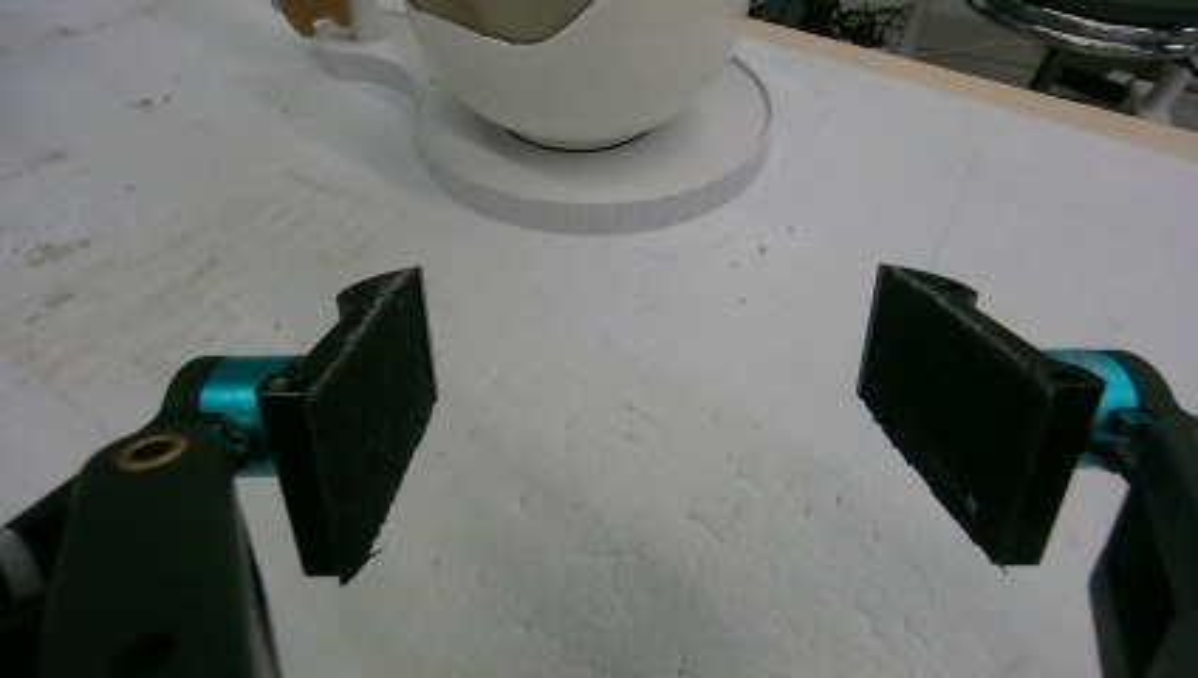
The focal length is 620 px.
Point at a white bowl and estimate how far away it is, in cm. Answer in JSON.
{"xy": [580, 77], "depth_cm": 21.0}
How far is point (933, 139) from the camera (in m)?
0.292
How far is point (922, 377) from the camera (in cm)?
9.4
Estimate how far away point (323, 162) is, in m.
0.277
